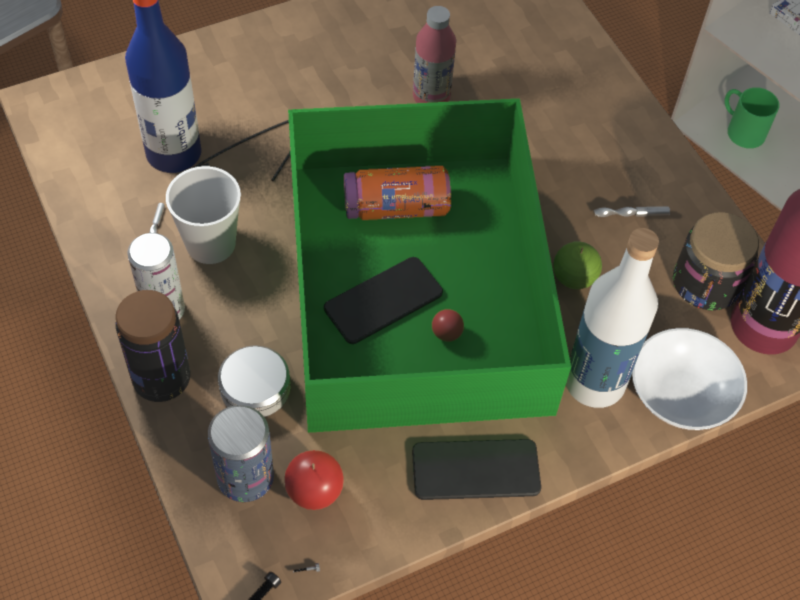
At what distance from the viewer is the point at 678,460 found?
2.308 m

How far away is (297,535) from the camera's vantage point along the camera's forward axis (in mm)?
1430

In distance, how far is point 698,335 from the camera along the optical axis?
1.551 meters

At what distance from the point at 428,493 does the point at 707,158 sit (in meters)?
1.482

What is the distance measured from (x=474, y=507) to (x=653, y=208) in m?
0.495

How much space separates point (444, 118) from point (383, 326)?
291 millimetres

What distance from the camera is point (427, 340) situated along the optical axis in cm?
157.0

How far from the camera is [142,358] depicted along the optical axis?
141.8 centimetres

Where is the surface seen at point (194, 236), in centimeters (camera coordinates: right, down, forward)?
(-25.4, -7.8, 155.6)

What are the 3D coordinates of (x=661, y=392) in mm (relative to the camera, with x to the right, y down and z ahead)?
(320, 113, 1541)

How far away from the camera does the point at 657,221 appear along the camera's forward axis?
1685 millimetres

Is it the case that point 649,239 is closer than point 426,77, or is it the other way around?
point 649,239

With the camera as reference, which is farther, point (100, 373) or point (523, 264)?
point (100, 373)

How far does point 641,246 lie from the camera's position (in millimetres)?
1292

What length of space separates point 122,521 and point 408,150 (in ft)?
3.037

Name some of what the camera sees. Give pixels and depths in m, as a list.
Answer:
- can [241,453]: 1.348 m
- jar [153,345]: 1.402 m

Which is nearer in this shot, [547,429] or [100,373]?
[547,429]

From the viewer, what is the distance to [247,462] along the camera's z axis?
1358 mm
